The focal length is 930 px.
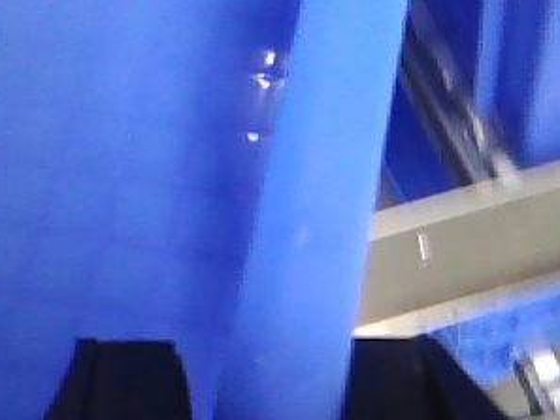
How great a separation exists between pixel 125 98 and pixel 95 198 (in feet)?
0.127

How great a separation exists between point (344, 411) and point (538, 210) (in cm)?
31.9

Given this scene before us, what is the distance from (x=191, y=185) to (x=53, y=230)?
1.91 inches

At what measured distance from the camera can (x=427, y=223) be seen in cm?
40.0

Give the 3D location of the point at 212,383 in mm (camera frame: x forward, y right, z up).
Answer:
(296, -21, -54)

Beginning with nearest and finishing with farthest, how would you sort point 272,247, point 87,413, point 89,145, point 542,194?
point 87,413, point 272,247, point 89,145, point 542,194

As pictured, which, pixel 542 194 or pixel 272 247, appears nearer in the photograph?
pixel 272 247

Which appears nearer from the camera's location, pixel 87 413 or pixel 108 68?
pixel 87 413

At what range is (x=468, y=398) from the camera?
98 millimetres

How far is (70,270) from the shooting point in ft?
0.871

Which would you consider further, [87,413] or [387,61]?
[387,61]

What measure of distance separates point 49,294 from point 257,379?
0.558ft

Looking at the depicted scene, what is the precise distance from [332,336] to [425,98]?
0.365 metres

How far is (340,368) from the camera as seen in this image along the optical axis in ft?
0.343

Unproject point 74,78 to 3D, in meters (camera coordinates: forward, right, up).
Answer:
(0.302, -0.068, 0.043)

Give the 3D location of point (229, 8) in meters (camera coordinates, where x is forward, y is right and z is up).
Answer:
(0.321, -0.018, 0.071)

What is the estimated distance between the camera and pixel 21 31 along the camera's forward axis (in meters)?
0.309

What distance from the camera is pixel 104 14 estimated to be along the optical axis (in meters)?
0.311

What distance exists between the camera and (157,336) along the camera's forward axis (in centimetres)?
28.5

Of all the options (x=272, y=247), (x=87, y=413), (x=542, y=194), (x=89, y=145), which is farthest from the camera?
(x=542, y=194)

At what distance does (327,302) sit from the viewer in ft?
0.366

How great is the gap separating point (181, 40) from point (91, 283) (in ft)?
0.321

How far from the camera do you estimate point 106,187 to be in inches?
11.25
